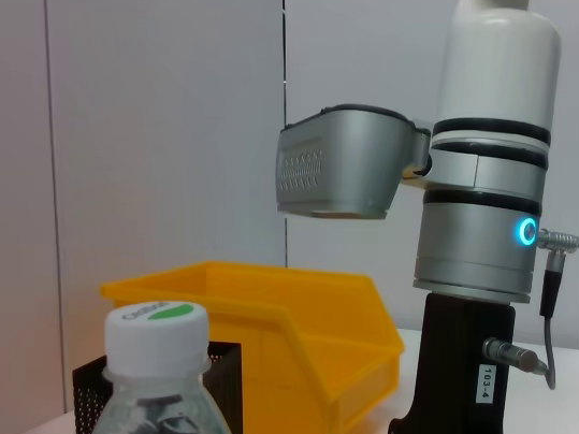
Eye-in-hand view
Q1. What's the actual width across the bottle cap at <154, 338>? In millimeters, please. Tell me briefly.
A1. The width across the bottle cap at <154, 338> works out to 32 millimeters.

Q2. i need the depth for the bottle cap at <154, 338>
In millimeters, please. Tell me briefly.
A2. The bottle cap at <154, 338> lies at roughly 206 millimeters from the camera.

